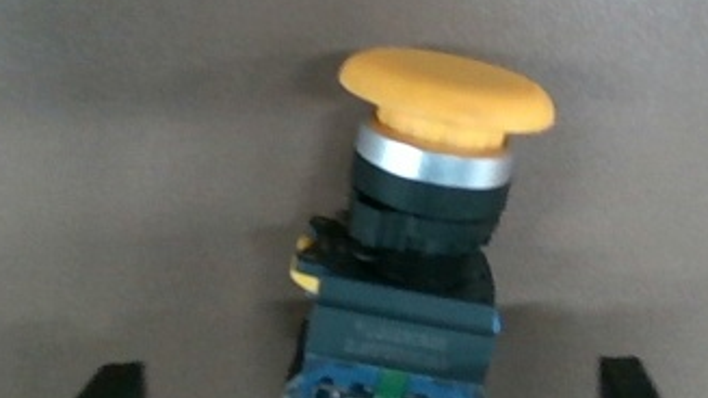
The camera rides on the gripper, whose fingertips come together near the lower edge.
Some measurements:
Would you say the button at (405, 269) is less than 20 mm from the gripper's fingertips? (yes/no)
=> no
